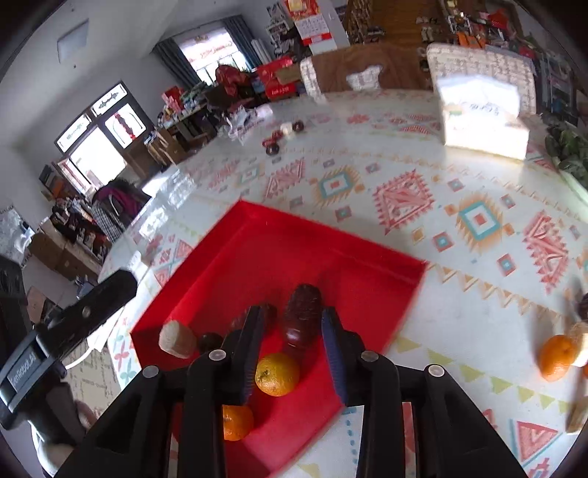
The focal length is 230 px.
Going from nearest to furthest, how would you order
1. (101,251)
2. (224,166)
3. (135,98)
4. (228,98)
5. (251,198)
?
1. (251,198)
2. (224,166)
3. (101,251)
4. (228,98)
5. (135,98)

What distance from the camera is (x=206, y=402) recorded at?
5.3 centimetres

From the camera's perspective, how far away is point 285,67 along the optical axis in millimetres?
1934

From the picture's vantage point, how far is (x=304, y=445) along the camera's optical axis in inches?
4.62

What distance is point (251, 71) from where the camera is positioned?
8.955ft

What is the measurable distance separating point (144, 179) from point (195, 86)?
7.361ft

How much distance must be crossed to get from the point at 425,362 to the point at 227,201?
14.09 inches

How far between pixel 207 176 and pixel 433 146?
0.468 metres

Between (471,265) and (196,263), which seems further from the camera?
(196,263)

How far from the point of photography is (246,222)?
11.79 inches

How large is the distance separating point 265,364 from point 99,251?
10.676ft

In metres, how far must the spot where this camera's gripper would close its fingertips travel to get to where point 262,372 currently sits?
0.054

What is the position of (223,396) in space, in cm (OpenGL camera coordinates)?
(-2.3, -4.9, -6.3)

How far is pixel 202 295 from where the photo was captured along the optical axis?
25.4 cm

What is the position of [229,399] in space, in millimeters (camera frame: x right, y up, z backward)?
(-21, -49, -63)

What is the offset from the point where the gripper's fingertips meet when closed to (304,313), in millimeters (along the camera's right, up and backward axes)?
(9, -7, -31)

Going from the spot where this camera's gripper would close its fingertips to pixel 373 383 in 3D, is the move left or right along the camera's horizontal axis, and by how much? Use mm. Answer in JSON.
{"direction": "right", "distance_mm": 26}

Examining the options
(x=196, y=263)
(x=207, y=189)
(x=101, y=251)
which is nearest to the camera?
(x=196, y=263)

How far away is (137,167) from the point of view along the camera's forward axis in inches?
149.68

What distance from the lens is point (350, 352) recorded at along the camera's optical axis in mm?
83

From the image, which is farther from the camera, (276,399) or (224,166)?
(224,166)

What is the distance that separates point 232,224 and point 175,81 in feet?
19.415

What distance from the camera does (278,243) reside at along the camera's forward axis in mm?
253

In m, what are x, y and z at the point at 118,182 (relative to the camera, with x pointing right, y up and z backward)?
(-0.968, 0.405, -0.953)

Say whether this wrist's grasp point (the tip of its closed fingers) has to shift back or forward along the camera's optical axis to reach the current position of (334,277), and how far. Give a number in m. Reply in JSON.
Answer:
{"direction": "forward", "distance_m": 0.071}

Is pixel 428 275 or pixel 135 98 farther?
pixel 135 98

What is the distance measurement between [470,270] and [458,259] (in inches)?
0.64
